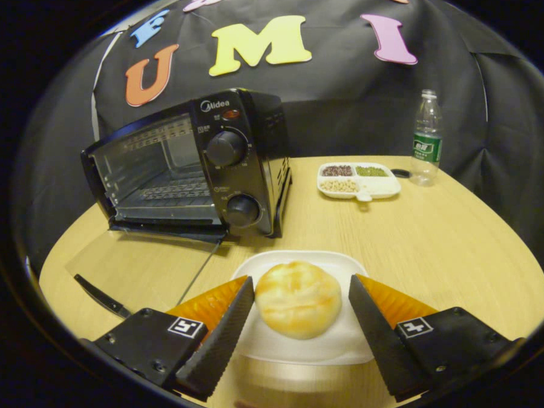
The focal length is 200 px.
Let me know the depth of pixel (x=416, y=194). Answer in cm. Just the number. 30.9
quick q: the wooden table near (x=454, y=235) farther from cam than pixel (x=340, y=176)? No
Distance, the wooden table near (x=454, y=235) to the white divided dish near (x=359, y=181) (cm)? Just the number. 22.4
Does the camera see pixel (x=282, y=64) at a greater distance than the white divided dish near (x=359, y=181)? Yes
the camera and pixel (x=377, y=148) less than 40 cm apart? No
